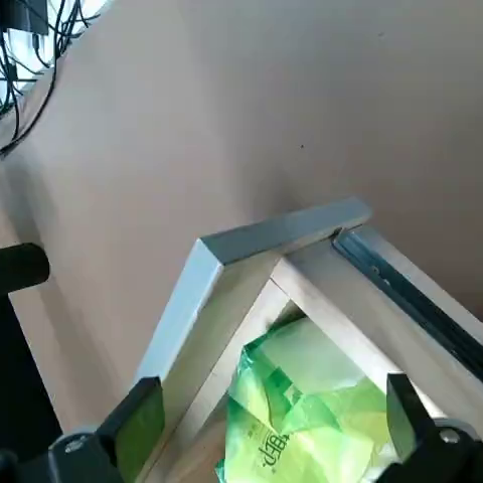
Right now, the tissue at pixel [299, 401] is 3.4 centimeters from the gripper tips.
